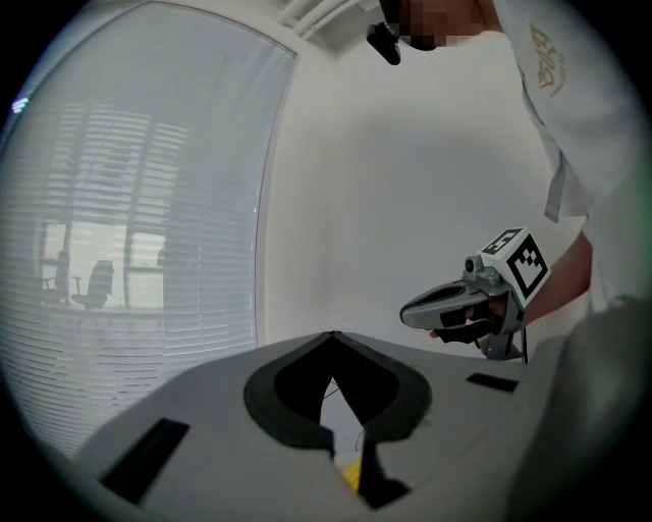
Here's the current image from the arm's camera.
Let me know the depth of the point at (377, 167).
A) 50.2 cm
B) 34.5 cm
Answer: A)
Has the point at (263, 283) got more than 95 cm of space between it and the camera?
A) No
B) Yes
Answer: A)
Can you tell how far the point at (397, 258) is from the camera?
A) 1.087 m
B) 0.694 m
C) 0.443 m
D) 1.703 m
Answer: C)
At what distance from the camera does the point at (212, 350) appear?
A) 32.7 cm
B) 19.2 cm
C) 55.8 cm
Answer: A)
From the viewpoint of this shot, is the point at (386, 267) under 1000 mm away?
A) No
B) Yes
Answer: B)
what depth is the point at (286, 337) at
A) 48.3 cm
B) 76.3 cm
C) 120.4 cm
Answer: A)
